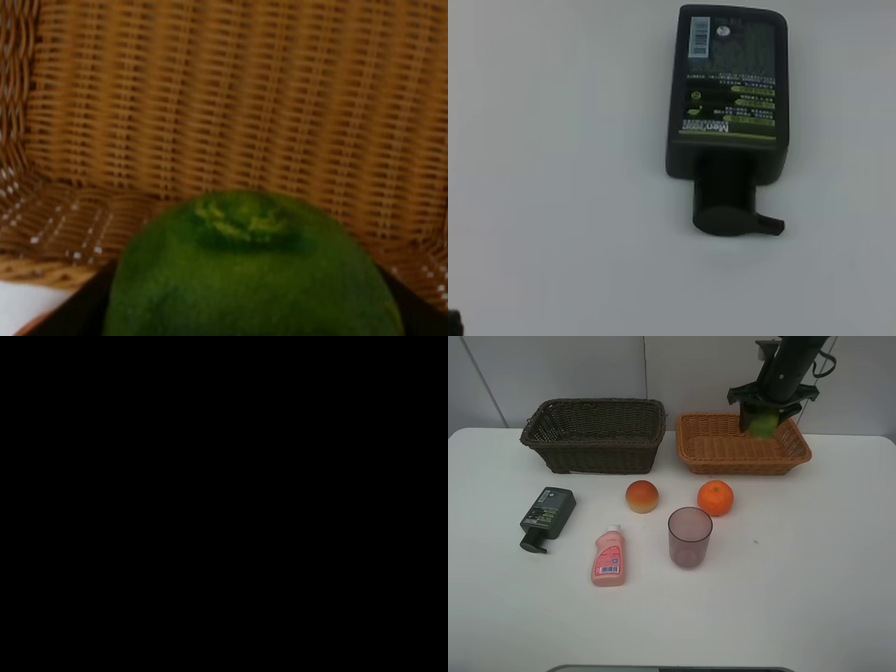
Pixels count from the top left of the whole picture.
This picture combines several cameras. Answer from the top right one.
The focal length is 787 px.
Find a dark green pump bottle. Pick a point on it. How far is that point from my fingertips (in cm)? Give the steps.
Where the fingertips would meet: pixel (710, 329), depth ~ 12.4 cm
Dark green pump bottle: pixel (728, 100), depth ~ 41.7 cm
Forward = object depth - fingertip depth = 41.7 - 12.4 = 29.3 cm
Right of the fingertips ~ 1.8 cm
Down from the fingertips ~ -4.9 cm
Total distance = sqrt(forward**2 + right**2 + down**2) = sqrt(29.3**2 + 1.8**2 + (-4.9)**2) = 29.8 cm
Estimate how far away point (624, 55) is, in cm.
47.8
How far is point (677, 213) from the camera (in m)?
0.418
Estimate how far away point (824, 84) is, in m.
0.475
